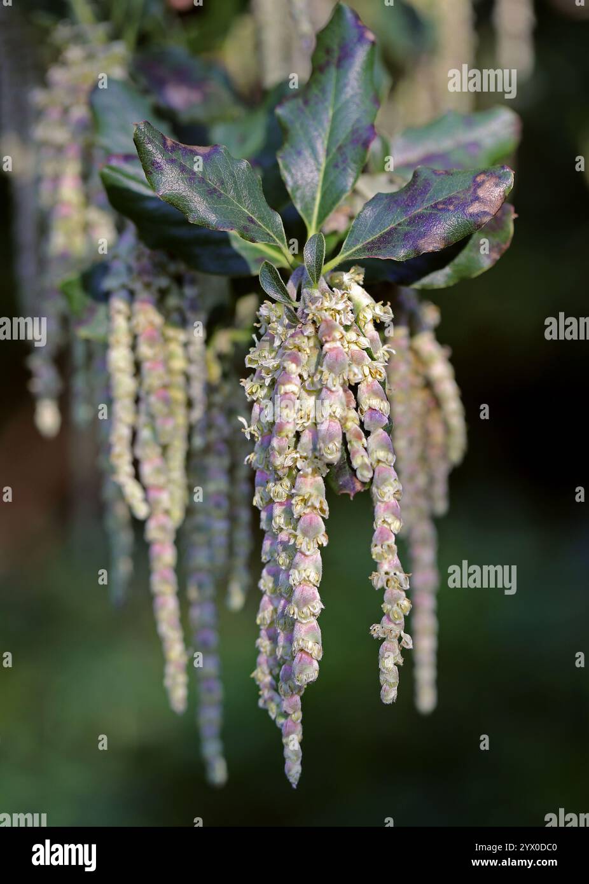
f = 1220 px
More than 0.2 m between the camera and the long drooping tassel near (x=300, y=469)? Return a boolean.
True
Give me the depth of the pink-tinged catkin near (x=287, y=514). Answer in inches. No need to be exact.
About 14 in.
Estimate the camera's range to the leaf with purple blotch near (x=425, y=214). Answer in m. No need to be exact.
Looks like 0.39 m.
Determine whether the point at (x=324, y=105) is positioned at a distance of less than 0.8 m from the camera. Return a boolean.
True
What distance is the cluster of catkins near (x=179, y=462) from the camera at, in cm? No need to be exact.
Close to 46 cm.
